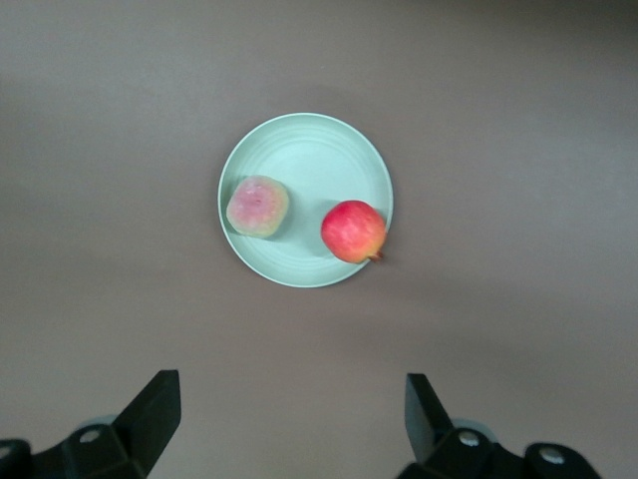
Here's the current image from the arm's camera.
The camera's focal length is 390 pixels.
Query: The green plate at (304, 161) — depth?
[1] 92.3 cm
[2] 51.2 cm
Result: [2] 51.2 cm
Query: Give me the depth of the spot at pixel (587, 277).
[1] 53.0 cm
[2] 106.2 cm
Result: [1] 53.0 cm
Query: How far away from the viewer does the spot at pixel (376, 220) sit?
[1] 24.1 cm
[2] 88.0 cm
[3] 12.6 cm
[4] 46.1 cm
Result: [4] 46.1 cm
